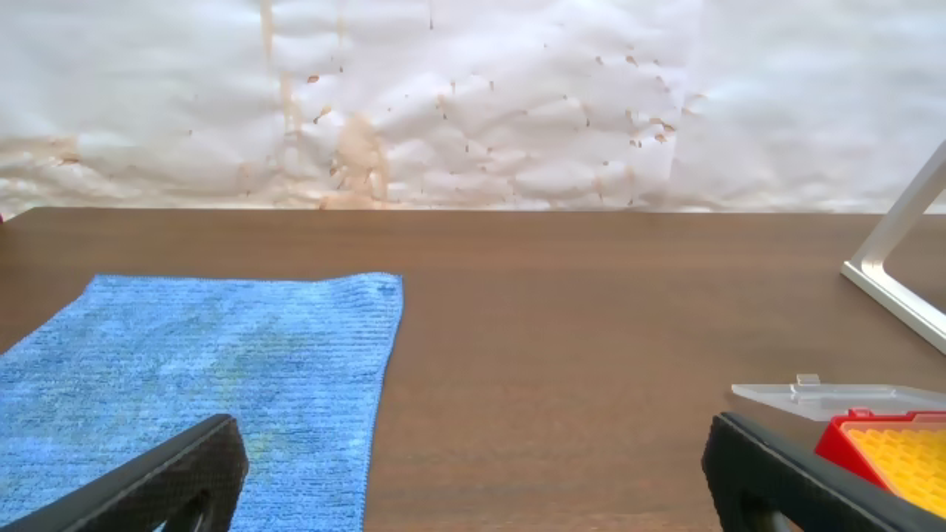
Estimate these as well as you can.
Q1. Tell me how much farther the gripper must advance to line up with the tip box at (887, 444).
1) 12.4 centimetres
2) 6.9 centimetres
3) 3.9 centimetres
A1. 1

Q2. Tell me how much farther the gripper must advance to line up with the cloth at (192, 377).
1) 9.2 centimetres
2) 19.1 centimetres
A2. 2

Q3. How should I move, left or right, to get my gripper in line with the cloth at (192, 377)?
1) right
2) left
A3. 2

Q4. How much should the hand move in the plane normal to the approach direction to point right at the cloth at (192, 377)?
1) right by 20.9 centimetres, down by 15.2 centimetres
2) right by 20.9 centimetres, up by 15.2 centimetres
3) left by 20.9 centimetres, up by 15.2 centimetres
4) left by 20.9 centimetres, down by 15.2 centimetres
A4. 4

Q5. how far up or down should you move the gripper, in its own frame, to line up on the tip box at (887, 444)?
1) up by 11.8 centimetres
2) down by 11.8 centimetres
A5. 2

